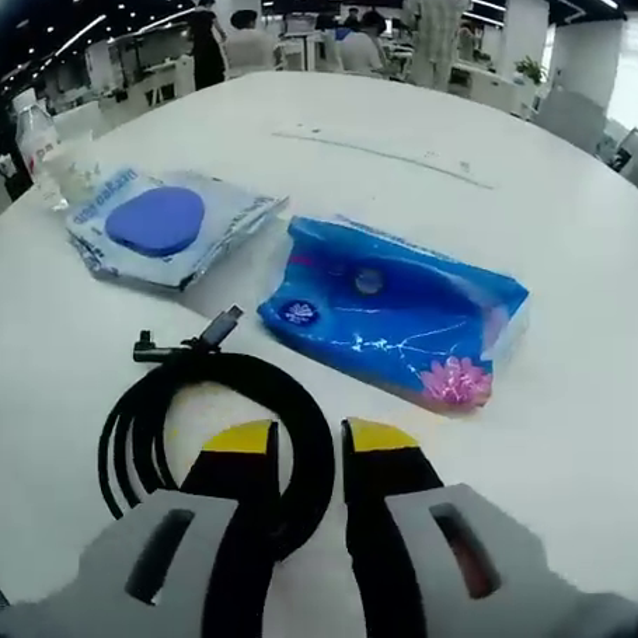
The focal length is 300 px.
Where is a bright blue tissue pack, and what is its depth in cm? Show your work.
Location: (401, 316)
Edge pixels: (367, 381), (417, 247)
Span in pixels = √((417 − 367)² + (381 − 247)²) = 143 px
Actual span ≈ 7.4 cm
Distance = focal length × actual span ÷ span in pixels = 300 × 7.4 ÷ 143 = 15.5 cm
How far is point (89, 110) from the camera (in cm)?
119.7
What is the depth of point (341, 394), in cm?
14.0
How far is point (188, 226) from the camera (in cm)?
21.1
